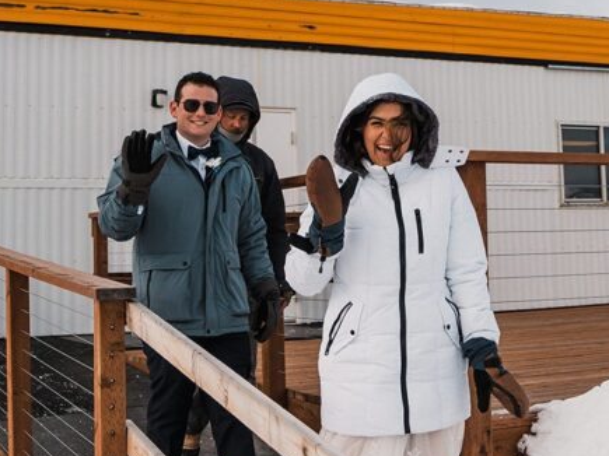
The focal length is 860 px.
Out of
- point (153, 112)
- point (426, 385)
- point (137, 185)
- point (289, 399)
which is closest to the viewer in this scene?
point (426, 385)

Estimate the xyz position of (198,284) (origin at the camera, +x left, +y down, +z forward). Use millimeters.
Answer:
(400, 211, 3313)

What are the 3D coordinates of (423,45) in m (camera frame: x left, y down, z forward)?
(-1.27, -1.95, 9.03)

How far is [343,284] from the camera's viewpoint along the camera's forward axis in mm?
2501

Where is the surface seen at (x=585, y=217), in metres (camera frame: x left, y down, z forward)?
(-3.21, -0.12, 9.68)

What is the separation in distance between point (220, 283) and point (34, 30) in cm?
547

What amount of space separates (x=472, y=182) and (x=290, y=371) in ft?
7.04

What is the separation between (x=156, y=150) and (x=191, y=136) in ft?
0.48

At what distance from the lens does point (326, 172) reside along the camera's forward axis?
2355mm

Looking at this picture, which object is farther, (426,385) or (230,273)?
(230,273)

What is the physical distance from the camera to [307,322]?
26.1ft

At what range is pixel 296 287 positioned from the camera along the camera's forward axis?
8.17 feet

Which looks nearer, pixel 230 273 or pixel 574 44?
pixel 230 273

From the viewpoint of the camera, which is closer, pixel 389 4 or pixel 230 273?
pixel 230 273

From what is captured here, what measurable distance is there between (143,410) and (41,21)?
13.5 ft

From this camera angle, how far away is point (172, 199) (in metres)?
3.28

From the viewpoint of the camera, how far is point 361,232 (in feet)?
8.09

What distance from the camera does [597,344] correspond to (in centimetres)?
608

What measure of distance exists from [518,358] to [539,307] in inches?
155

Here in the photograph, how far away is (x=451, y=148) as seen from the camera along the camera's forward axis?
2.67 metres

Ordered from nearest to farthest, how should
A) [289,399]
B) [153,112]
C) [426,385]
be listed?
[426,385] → [289,399] → [153,112]

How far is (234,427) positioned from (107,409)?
23.9 inches

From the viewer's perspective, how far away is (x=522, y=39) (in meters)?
9.43
